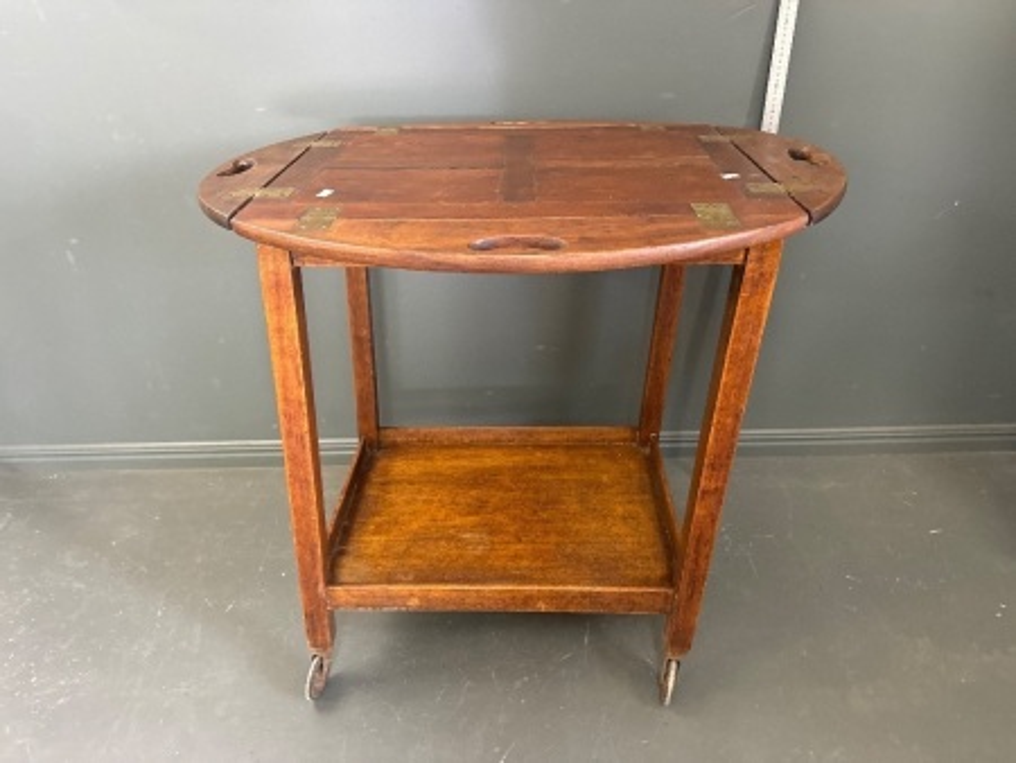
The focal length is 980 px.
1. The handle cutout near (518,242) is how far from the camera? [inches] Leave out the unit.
43.3
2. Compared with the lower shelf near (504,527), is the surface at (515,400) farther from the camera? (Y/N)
Y
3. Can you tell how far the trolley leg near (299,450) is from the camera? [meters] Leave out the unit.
1.318
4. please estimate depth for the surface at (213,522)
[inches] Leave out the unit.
73.0
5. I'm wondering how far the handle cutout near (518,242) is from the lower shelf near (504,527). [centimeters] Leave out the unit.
62.2
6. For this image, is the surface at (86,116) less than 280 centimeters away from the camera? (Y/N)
Y
